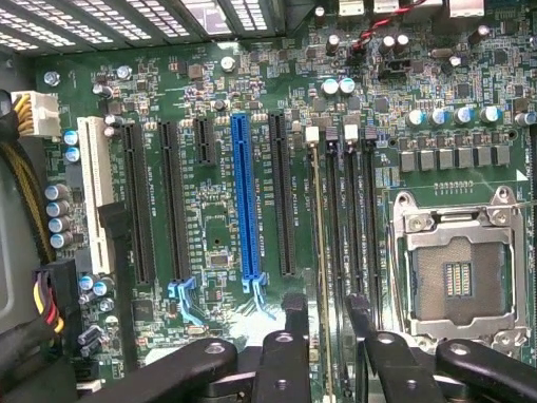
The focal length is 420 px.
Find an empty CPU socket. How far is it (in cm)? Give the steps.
Position in the image: (455, 277)
Endpoints: (406, 269), (524, 263)
Apparent size = sqrt((524 - 406)^2 + (269 - 263)^2) = 118 px
Actual size ≈ 6.7 cm
Distance from the camera = focal length * actual size / apparent size = 420 * 6.7 / 118 = 23.8 cm
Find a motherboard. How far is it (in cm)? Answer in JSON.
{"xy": [217, 241], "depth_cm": 23.8}
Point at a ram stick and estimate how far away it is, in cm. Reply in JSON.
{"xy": [321, 241], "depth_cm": 23.4}
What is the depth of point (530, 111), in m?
0.23
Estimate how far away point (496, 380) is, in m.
0.09
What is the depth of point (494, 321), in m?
0.23
